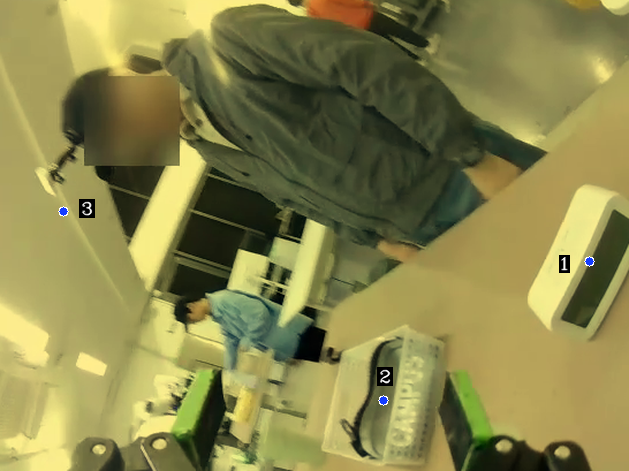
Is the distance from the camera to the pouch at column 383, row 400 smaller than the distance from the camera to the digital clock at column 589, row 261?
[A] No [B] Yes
[A] No
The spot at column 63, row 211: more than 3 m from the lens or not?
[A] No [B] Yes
[A] No
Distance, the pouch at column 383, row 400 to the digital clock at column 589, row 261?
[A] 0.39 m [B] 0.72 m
[A] 0.39 m
